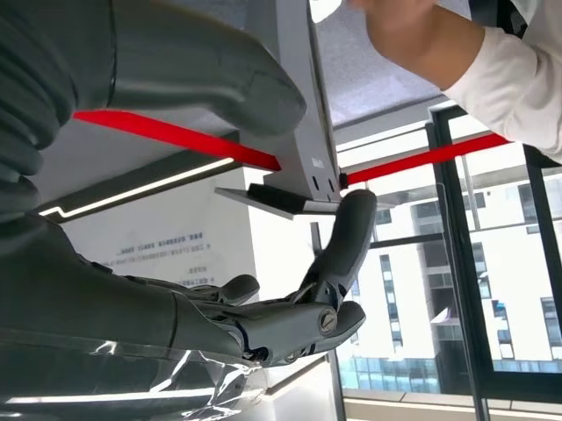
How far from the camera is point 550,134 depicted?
0.556 metres

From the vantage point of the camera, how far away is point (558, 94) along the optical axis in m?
0.523

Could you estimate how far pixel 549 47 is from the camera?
1.755ft

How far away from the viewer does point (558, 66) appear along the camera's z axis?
1.711 feet

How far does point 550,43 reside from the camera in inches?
21.10
